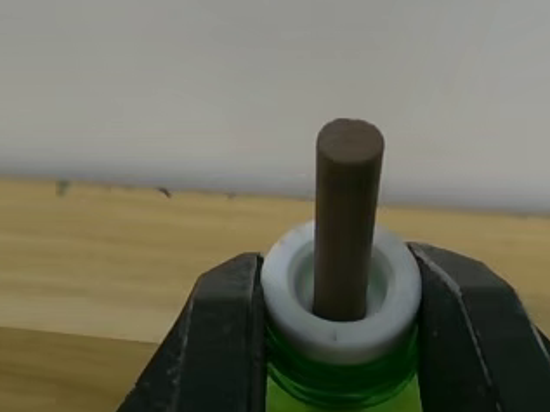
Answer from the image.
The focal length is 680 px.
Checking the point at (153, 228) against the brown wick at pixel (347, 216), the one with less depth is the brown wick at pixel (347, 216).
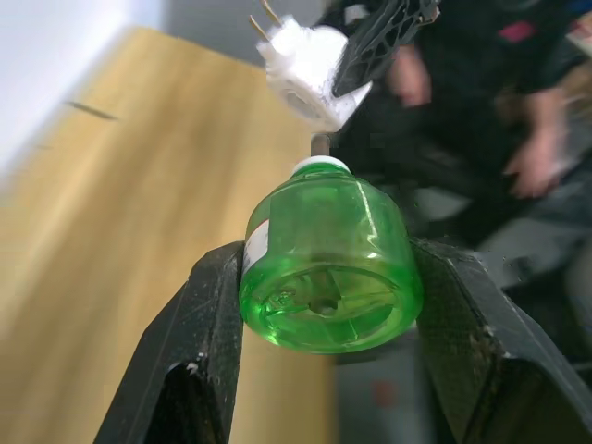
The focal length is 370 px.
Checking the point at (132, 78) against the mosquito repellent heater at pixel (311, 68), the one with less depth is the mosquito repellent heater at pixel (311, 68).
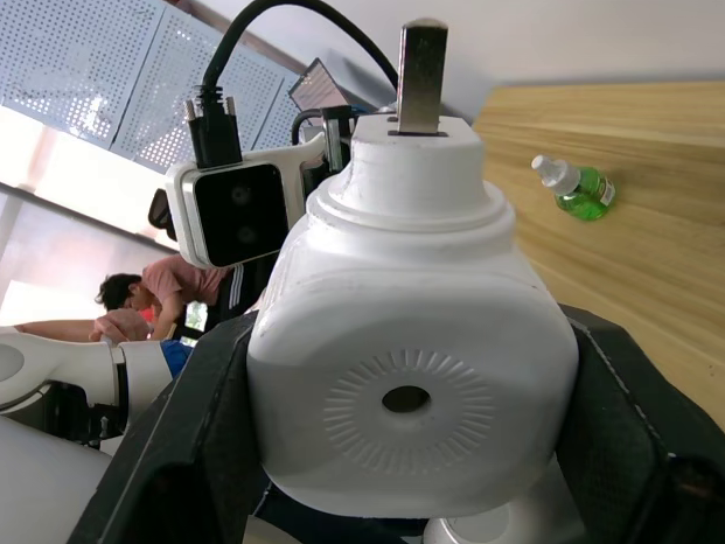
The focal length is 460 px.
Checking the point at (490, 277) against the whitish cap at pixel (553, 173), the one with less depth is the point at (490, 277).
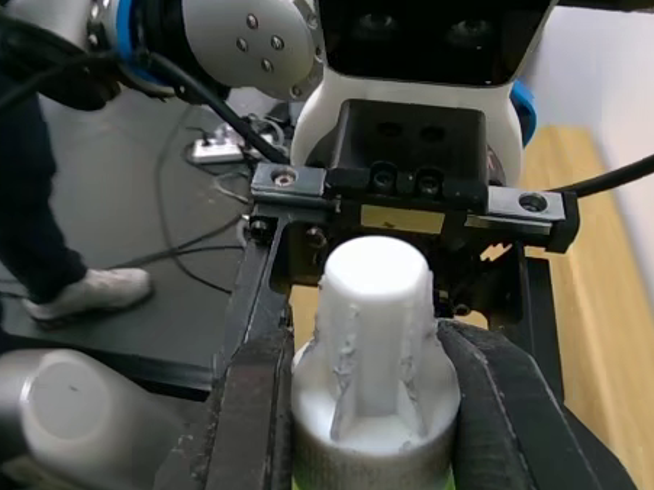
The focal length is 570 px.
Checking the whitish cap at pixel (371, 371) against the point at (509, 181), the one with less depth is the whitish cap at pixel (371, 371).
